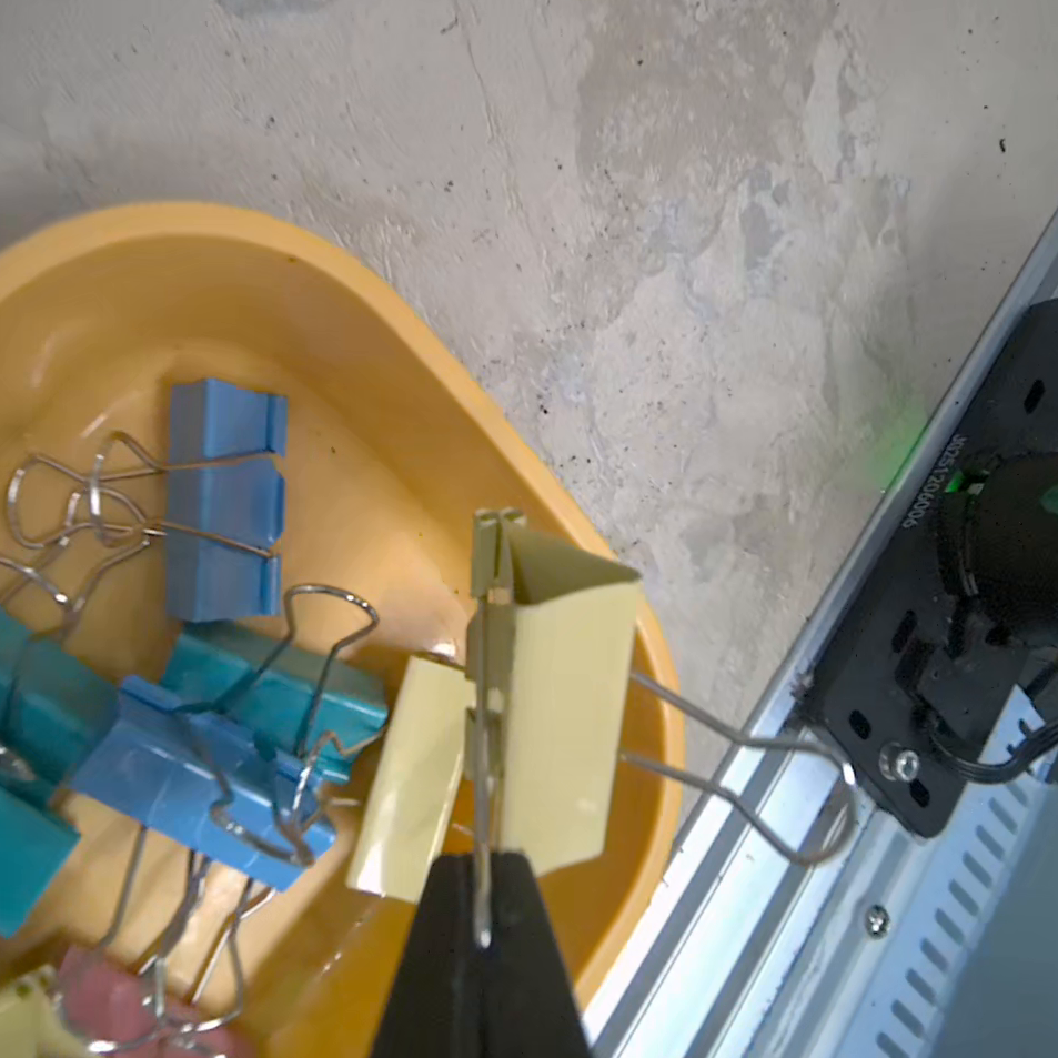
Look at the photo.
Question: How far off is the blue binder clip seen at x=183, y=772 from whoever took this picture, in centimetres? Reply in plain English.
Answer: Along the camera's viewing axis, the blue binder clip seen at x=183, y=772 is 14.6 centimetres out.

